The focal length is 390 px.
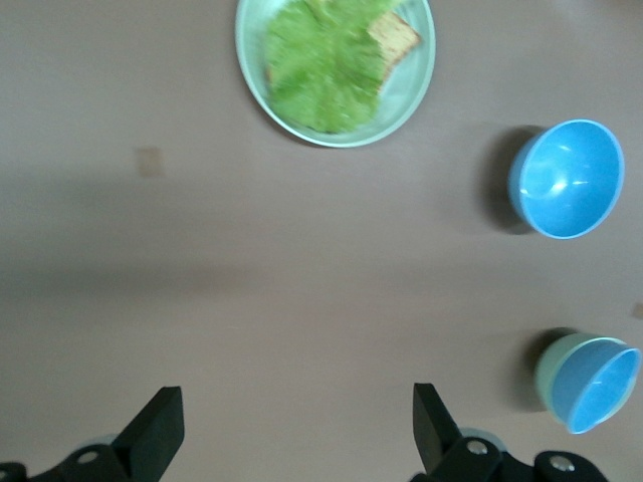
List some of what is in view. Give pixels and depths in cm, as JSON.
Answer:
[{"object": "green bowl", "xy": [554, 368], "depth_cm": 50.2}]

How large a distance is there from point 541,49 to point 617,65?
109 mm

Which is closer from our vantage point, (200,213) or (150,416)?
(150,416)

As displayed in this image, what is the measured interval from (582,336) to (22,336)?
0.664m

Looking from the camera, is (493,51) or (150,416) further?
(493,51)

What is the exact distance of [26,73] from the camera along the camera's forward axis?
0.355 m

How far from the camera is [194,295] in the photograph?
433 mm

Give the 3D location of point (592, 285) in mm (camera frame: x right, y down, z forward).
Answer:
(375, 57, 541)

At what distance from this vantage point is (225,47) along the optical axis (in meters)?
0.383

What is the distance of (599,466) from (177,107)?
2.656 ft

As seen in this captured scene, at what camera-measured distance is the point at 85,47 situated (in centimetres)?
35.9

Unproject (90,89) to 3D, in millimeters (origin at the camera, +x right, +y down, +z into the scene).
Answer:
(-223, -148, 368)

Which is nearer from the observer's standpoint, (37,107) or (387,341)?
(37,107)

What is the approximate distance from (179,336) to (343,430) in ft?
0.811

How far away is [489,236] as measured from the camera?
19.34 inches

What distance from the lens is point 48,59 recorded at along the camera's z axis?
0.356m

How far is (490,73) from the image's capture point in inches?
17.48

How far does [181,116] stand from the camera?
389 millimetres
